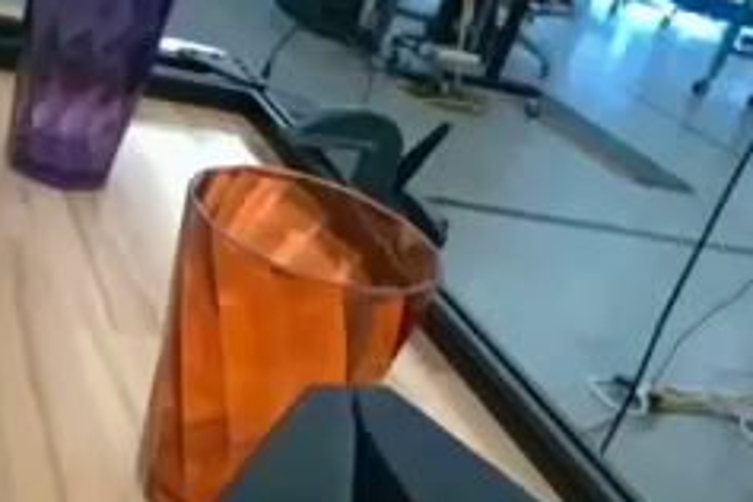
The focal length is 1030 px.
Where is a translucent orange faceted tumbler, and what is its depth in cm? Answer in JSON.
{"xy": [281, 319], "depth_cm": 31.8}
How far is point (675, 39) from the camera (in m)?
4.80
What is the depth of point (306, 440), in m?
0.09
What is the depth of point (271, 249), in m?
0.37
